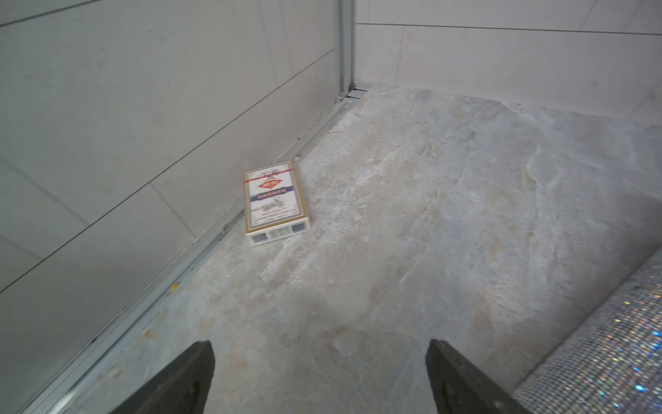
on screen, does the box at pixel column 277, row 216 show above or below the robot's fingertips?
Above
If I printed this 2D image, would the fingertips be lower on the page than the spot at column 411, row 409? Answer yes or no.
No
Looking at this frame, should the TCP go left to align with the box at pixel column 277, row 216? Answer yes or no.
Yes
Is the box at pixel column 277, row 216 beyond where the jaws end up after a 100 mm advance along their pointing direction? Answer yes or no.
Yes
